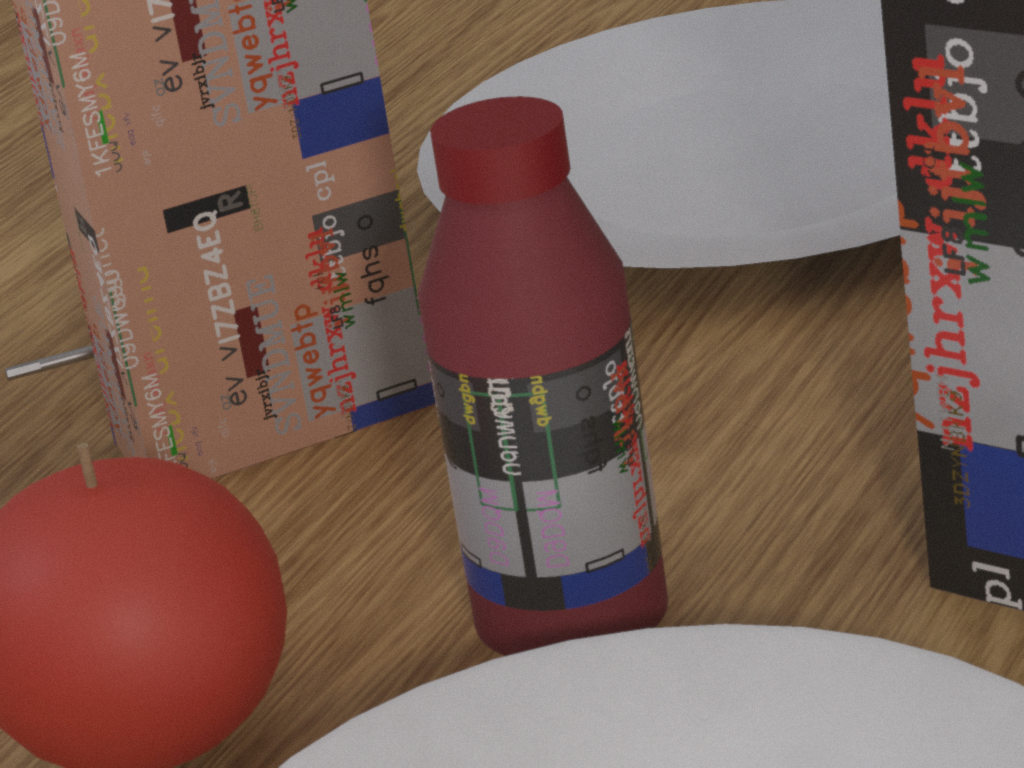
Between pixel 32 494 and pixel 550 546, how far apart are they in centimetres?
11.9

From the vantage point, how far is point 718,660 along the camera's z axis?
632 mm

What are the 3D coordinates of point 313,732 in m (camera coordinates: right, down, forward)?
(-0.046, 0.081, 0.667)

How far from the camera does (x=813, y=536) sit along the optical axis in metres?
0.71

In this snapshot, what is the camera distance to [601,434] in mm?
654

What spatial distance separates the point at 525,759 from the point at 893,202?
0.30 metres

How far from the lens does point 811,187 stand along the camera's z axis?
88.9cm

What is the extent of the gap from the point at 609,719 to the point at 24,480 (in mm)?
236

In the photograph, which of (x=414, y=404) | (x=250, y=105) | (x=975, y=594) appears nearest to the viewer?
(x=975, y=594)

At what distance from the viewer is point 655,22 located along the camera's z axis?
1002mm

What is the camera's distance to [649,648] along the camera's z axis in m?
0.64

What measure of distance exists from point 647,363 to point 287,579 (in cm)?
13.5

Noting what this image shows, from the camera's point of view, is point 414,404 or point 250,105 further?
point 414,404

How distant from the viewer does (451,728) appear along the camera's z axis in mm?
626

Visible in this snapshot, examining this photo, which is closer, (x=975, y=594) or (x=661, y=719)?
(x=661, y=719)

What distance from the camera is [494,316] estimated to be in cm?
63.7

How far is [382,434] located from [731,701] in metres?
0.19

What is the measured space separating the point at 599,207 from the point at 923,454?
0.826 ft

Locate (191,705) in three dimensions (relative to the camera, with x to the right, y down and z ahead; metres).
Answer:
(-0.070, 0.071, 0.631)

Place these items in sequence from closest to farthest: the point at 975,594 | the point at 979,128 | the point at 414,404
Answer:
the point at 979,128, the point at 975,594, the point at 414,404

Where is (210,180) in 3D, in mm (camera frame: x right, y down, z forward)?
(-79, -53, 749)

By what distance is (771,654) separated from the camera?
0.63 metres

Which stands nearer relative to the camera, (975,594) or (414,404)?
(975,594)
